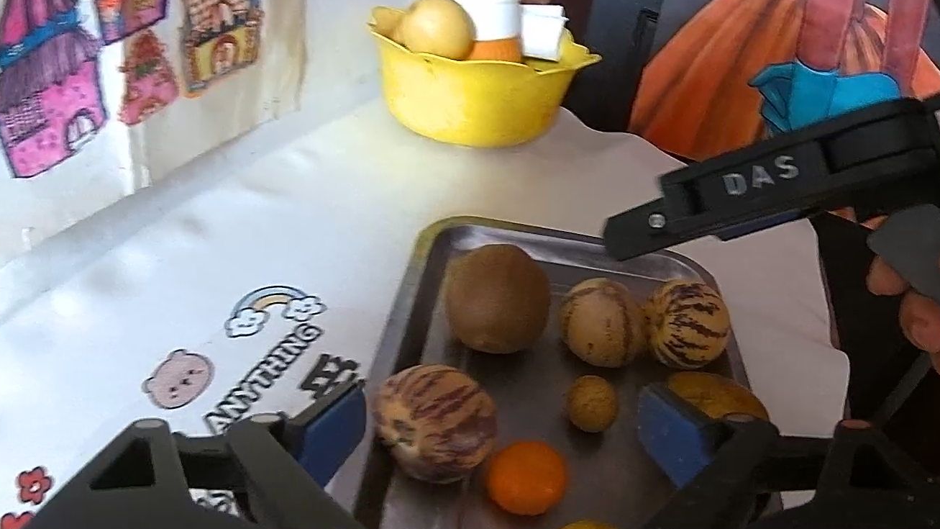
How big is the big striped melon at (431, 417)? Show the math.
Real size ≈ 5.1 cm
Endpoints: (395, 375), (476, 468)
Size in pixels = √((476 − 395)² + (468 − 375)²) = 123 px
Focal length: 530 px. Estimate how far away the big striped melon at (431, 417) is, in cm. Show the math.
Depth = focal length × real size / size in pixels = 530 × 5.1 / 123 = 22.0 cm
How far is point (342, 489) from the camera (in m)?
0.199
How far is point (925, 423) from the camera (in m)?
0.757
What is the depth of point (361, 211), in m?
0.385
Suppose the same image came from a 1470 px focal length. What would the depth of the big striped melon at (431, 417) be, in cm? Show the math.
Depth = focal length × real size / size in pixels = 1470 × 5.1 / 123 = 61.0 cm
